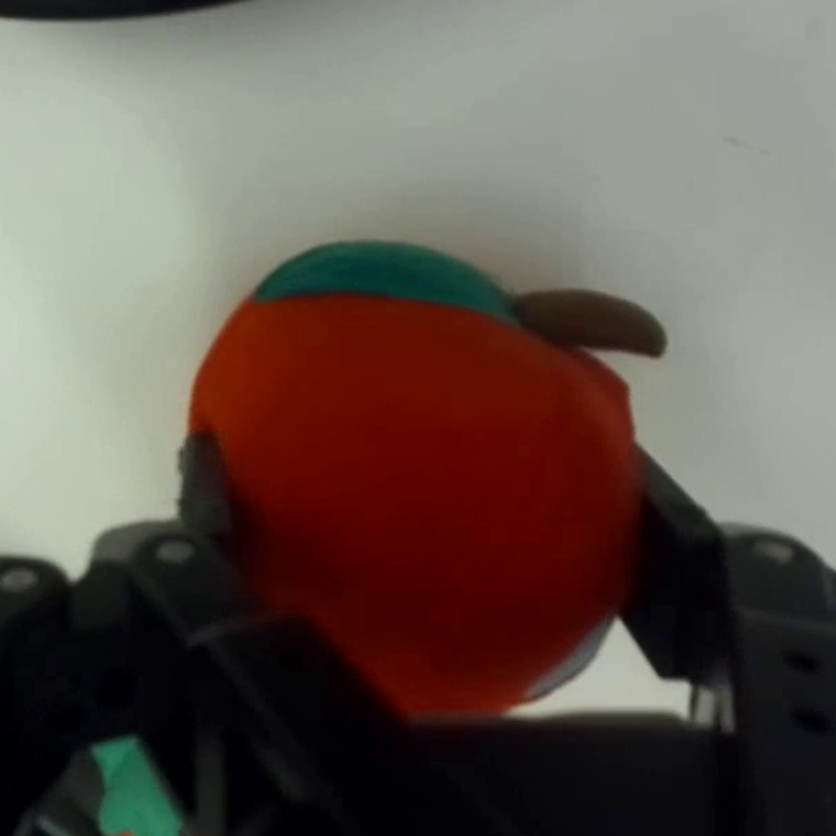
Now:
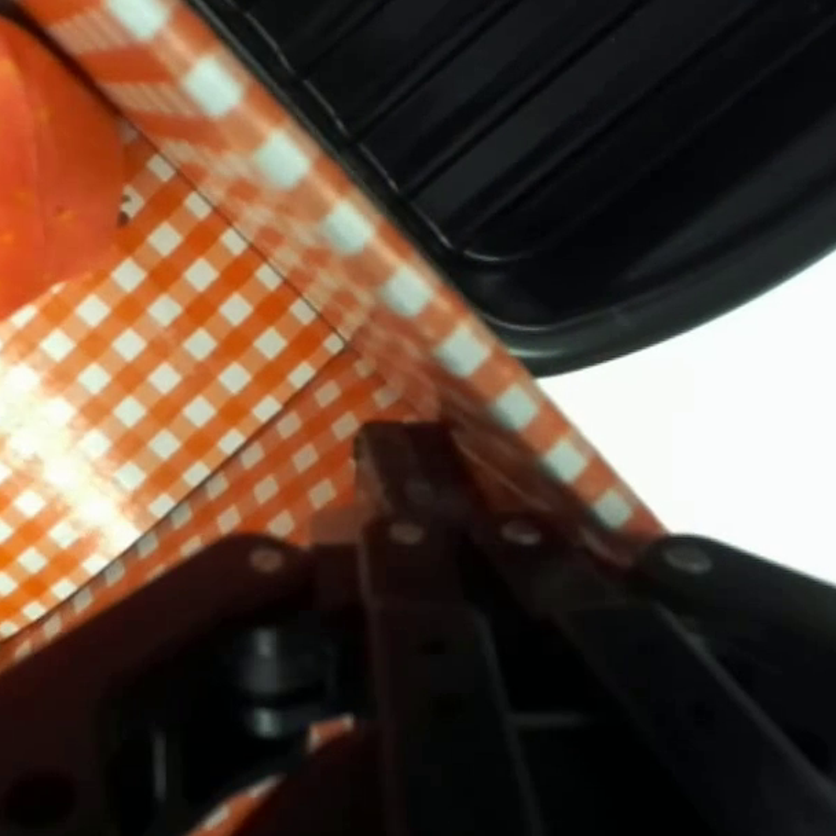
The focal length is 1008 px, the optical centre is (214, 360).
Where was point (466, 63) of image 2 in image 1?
out of view
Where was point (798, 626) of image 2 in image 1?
on the gripper
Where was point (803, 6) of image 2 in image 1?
out of view
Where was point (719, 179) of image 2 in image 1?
out of view
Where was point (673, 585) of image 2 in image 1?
on the gripper
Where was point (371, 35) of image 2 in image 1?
out of view
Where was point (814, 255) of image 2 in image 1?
out of view
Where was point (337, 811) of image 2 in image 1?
on the gripper
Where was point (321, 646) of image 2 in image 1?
on the gripper
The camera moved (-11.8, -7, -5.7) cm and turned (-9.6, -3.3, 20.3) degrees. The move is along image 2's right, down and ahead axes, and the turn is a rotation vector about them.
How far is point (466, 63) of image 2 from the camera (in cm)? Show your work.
In image 1: out of view, so can't triangulate
Depth ≈ 20.3 cm
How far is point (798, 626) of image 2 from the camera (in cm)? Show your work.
In image 1: it moves with the camera, so can't triangulate
Depth ≈ 10.7 cm
